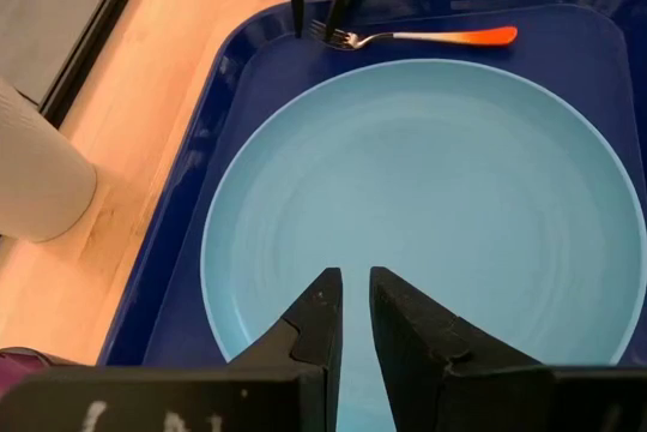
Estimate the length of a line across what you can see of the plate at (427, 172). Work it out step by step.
Actual size ≈ 24.5 cm
Edge pixels: (205, 301), (625, 174)
Apparent size = sqrt((625 - 205)^2 + (301 - 174)^2) = 439 px
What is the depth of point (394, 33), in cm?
33.4
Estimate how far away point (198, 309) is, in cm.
27.8
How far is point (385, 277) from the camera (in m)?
0.095
